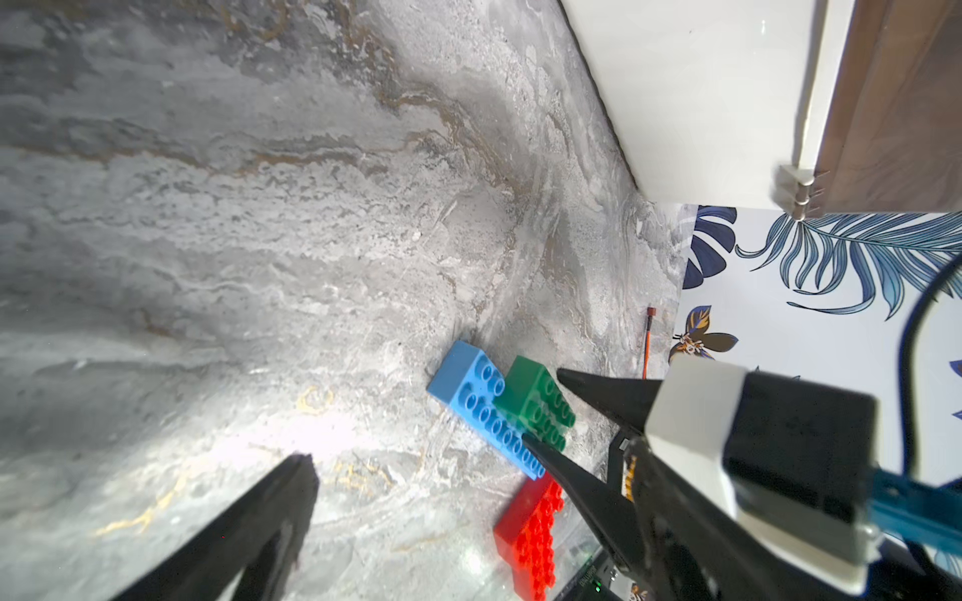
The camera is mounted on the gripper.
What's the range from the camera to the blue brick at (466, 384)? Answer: 7.0 inches
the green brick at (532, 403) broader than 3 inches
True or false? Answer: false
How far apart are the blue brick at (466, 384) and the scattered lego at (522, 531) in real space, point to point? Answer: 5.7 inches
